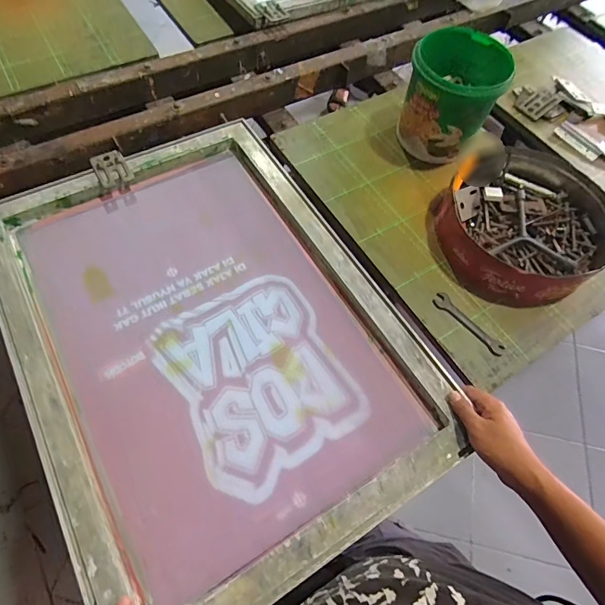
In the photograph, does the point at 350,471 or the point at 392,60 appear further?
the point at 392,60

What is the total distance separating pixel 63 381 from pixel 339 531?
0.392m

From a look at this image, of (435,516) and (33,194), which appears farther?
(435,516)

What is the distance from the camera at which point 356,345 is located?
22.81 inches

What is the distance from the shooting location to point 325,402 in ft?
1.769

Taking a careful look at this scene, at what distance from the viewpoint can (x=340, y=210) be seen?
0.703 meters

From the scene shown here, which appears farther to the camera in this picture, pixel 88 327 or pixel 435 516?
pixel 435 516

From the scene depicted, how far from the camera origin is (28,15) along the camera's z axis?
0.902m

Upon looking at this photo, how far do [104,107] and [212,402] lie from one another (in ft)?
2.069

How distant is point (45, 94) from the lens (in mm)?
730

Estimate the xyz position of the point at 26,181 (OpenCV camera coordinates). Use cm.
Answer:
(-46.1, -20.1, 67.4)

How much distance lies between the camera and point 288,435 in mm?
516

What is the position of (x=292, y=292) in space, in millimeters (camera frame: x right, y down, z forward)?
(-15, -15, 613)

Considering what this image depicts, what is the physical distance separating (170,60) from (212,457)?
0.746 m

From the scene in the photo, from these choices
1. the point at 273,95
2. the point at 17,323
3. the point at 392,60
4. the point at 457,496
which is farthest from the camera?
the point at 457,496

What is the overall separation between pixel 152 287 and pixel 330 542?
41.6 centimetres

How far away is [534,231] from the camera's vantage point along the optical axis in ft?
2.151

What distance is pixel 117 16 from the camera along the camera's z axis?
924mm

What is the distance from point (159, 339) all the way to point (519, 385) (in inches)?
68.55

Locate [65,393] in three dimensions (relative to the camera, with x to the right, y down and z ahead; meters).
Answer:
(-0.304, 0.117, 0.518)

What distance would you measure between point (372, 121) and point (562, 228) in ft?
1.330

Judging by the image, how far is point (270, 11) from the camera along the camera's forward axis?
85.3 cm

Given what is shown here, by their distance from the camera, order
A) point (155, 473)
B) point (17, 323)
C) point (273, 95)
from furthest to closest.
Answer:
point (273, 95) > point (17, 323) > point (155, 473)
